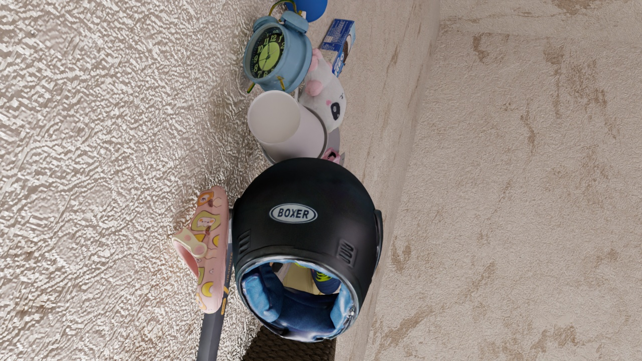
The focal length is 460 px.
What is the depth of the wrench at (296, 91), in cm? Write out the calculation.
Edges: (301, 10), (297, 101)
Physical size across the line of sight ~ 17.5 cm
Size in pixels = sqrt((301 - 297)**2 + (101 - 10)**2) = 91 px
Depth = focal length * physical size / size in pixels = 460 * 17.5 / 91 = 88.5 cm
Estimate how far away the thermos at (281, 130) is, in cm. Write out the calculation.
Edges: (248, 126), (321, 126)
Physical size across the line of sight ~ 12.7 cm
Size in pixels = 321 - 248 = 73 px
Depth = focal length * physical size / size in pixels = 460 * 12.7 / 73 = 80.0 cm
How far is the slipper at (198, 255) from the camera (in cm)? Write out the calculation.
Edges: (214, 185), (204, 313)
Physical size across the line of sight ~ 18.9 cm
Size in pixels = sqrt((214 - 204)**2 + (313 - 185)**2) = 128 px
Depth = focal length * physical size / size in pixels = 460 * 18.9 / 128 = 67.9 cm
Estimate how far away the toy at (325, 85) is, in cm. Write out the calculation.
Edges: (315, 48), (330, 132)
Physical size across the line of sight ~ 18.1 cm
Size in pixels = sqrt((330 - 315)**2 + (132 - 48)**2) = 85 px
Depth = focal length * physical size / size in pixels = 460 * 18.1 / 85 = 98.0 cm
